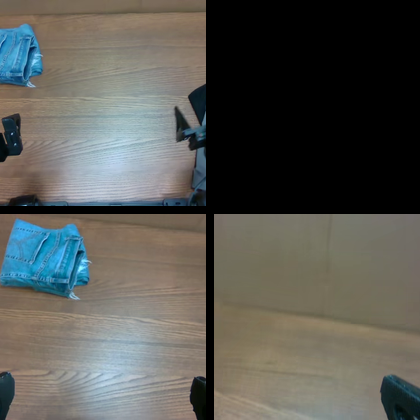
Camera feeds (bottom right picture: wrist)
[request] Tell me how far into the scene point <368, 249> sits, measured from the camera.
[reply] Approximately 0.553 metres.
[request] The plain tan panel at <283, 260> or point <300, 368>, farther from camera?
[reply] The plain tan panel at <283, 260>.
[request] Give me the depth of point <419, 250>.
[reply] Approximately 0.532 metres.
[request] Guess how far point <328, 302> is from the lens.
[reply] Approximately 0.674 metres.
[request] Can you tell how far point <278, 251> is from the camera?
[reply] Approximately 0.599 metres.
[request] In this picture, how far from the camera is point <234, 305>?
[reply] Approximately 0.744 metres.
